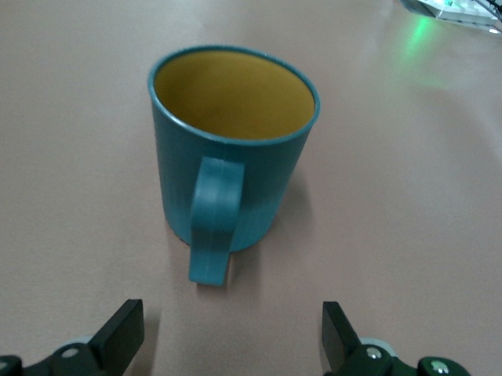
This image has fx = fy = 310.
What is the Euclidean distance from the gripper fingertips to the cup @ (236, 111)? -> 115 mm
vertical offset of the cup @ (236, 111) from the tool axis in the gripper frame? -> up: 109 mm
